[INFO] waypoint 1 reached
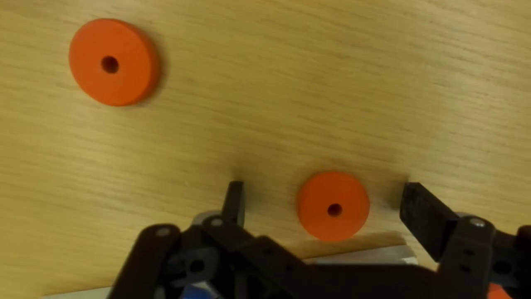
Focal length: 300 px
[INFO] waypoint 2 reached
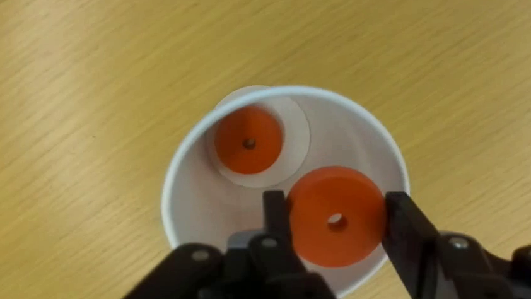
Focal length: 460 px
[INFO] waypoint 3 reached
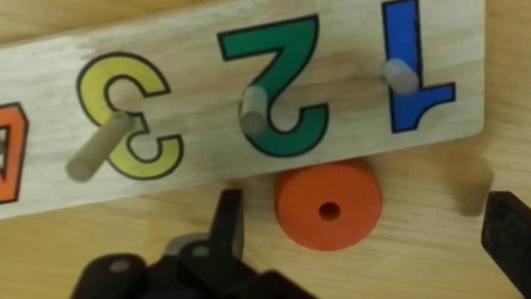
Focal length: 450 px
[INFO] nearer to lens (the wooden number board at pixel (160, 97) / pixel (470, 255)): the wooden number board at pixel (160, 97)
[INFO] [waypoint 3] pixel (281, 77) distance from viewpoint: 133 millimeters
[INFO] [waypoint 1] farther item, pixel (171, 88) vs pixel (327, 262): pixel (327, 262)
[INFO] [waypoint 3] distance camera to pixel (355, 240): 156 millimeters
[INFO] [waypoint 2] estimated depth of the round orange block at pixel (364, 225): 163 millimeters
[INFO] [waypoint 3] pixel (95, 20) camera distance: 136 millimeters
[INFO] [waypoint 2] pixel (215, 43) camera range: 251 millimeters
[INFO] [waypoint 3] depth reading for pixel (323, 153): 144 millimeters
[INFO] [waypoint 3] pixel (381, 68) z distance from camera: 131 millimeters
